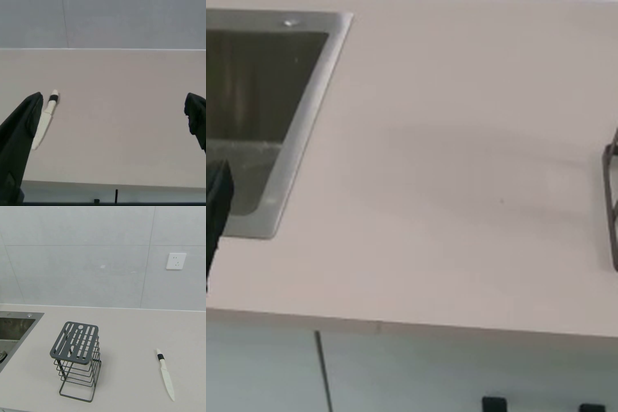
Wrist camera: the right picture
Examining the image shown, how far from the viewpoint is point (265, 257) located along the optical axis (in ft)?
1.247

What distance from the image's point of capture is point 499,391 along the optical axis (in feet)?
1.392

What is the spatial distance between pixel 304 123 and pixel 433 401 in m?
0.279

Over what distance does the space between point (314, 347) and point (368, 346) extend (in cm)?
4.2

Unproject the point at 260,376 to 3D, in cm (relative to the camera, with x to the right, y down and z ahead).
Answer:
(-12.4, 13.9, 43.0)

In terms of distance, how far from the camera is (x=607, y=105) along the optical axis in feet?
1.818

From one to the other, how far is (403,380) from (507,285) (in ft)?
0.396

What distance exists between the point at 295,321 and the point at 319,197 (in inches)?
4.71

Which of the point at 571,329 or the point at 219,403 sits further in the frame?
the point at 219,403

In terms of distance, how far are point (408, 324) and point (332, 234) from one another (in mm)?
98

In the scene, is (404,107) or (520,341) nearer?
(520,341)

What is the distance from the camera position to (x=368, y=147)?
19.04 inches

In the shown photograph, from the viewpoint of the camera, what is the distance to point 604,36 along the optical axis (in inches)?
26.77

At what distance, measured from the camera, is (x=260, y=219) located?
40.7 centimetres

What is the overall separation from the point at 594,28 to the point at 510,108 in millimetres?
246

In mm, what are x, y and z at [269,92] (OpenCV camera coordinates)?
(-191, -150, 699)

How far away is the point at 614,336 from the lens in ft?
1.113

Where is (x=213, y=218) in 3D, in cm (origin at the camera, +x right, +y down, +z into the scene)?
(-4.3, 0.3, 11.3)

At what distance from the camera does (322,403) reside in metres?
0.454

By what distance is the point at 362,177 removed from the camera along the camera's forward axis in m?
0.451
